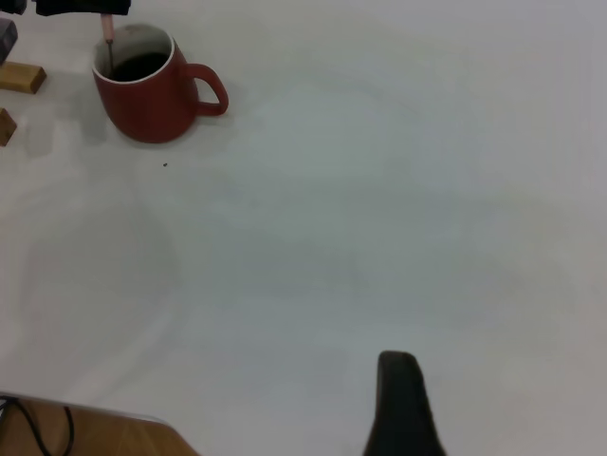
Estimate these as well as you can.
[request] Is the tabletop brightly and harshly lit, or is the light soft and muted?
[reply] The light is soft and muted, with only faint reflections on the tabletop.
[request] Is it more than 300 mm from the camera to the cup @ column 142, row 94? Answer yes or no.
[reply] yes
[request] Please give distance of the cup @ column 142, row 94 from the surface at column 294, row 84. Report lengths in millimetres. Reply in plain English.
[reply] Somewhere around 180 mm.
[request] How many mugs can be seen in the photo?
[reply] One mug
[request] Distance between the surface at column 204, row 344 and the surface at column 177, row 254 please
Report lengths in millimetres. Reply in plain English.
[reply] Best guess: 94 mm.
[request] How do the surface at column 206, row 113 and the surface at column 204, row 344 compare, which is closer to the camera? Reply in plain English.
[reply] The nearer one is the surface at column 204, row 344.
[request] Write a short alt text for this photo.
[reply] A dark red mug stands near the corner of a mostly empty pale table, seen from a robot's wrist or gripper camera.
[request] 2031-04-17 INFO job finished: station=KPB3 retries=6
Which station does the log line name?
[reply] KPB3
